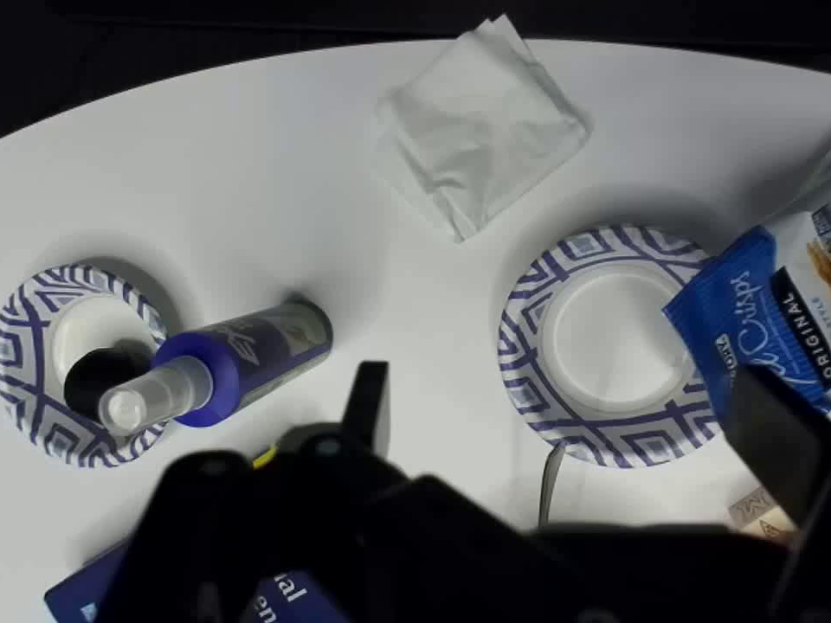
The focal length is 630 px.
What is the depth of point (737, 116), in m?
0.387
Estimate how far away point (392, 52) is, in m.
0.423
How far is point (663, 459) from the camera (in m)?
0.382
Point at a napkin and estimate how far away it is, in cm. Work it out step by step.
Location: (486, 130)
Edges: (399, 190), (547, 71)
Size in pixels = √((547 − 399)² + (190 − 71)²) = 190 px
True size ≈ 12.2 cm
Depth = focal length × true size ÷ size in pixels = 630 × 12.2 ÷ 190 = 40.5 cm
